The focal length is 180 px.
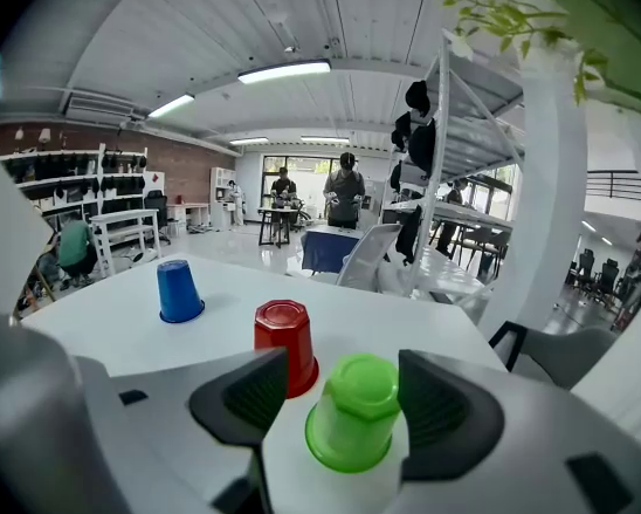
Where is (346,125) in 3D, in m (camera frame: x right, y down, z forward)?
(0.516, -2.935, 3.417)

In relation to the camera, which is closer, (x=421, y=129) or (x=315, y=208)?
(x=421, y=129)

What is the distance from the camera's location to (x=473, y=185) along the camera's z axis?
13.164 ft

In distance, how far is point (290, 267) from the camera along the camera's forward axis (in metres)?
2.642

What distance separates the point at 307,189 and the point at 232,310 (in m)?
5.279

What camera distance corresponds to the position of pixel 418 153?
0.659m

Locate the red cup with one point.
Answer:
[285,343]

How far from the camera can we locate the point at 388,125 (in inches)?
126.06

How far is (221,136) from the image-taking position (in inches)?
171.96

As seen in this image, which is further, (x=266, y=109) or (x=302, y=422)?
(x=266, y=109)

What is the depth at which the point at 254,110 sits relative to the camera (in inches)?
125.96

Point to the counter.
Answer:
(138, 320)

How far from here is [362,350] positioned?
207mm

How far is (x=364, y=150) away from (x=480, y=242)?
4045 mm

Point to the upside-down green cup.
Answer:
[357,419]

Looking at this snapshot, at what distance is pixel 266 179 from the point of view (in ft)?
17.430

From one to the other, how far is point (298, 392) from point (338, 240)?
1607 mm

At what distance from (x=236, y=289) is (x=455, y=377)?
351mm

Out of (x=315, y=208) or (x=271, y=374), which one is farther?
(x=315, y=208)

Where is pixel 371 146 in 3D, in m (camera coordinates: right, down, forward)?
(1.401, -3.213, 4.531)
